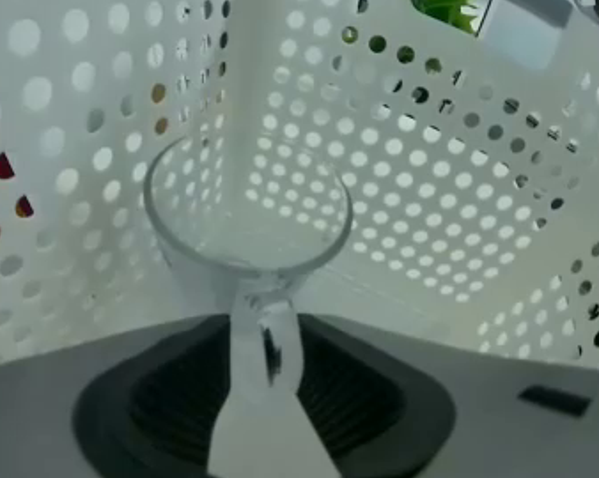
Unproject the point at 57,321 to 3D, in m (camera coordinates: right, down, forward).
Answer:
(-0.106, 0.043, 0.092)

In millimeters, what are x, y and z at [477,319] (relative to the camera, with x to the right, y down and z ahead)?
(144, 68, 202)

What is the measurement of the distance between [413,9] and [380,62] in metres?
0.031

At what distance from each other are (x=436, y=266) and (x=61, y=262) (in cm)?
21.7

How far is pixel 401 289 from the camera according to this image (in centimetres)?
21.2

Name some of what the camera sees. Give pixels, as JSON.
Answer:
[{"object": "cup", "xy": [248, 206]}]

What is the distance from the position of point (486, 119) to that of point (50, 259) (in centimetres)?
20.7

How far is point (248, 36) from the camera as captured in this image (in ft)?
0.382

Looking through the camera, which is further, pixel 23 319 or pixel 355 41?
pixel 355 41

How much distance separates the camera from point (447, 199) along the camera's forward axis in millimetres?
153

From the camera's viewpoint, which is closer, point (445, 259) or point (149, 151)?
point (149, 151)

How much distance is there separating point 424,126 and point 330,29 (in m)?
0.072

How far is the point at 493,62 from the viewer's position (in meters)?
0.100

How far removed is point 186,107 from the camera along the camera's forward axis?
0.110 m

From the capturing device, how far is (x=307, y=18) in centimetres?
11.0

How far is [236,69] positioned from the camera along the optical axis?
12.8 cm

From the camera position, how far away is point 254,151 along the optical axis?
0.566 feet

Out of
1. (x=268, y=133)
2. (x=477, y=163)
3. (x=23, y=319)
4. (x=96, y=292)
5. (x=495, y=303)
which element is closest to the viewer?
(x=23, y=319)
